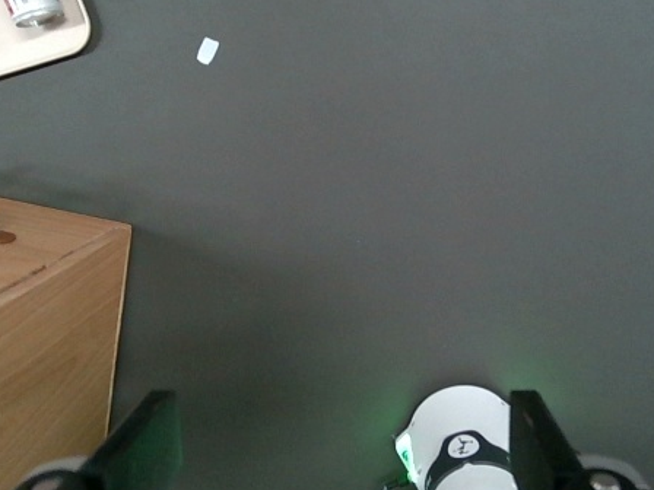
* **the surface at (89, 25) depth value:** 66 cm
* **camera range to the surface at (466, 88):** 65 cm
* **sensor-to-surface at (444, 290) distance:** 73 cm
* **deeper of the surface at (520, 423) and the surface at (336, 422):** The surface at (336, 422)
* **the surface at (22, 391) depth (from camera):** 54 cm
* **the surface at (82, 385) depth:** 69 cm
